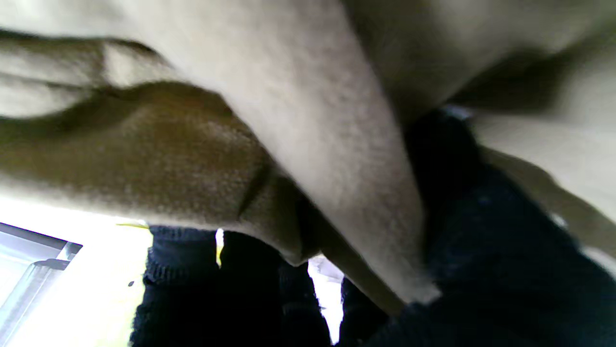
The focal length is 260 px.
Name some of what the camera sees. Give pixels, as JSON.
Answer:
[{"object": "pillowcase", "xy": [202, 144]}]

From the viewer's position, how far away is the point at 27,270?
418 millimetres
